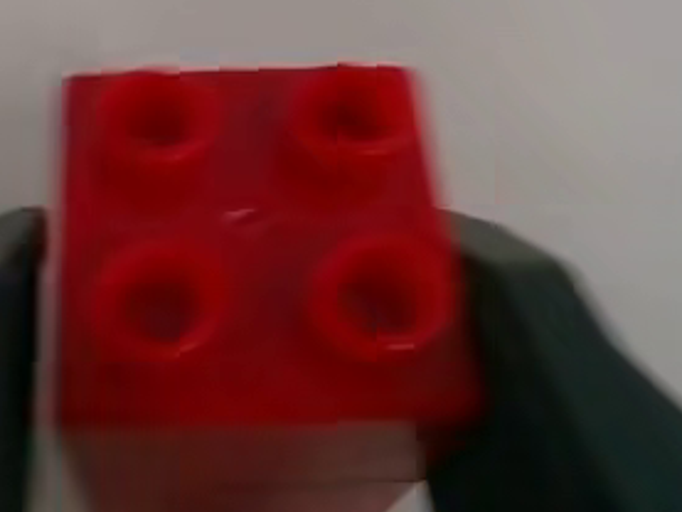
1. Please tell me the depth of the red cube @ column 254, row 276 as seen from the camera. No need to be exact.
Roughly 0.08m.
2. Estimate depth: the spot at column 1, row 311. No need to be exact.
Its depth is about 0.07m.
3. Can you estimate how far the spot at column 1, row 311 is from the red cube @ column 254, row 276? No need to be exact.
Roughly 0.02m in a straight line.
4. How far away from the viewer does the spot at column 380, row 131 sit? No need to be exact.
Close to 0.09m.
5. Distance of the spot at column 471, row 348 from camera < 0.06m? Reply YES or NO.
NO
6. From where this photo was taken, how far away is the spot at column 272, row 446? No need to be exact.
About 0.08m from the camera.
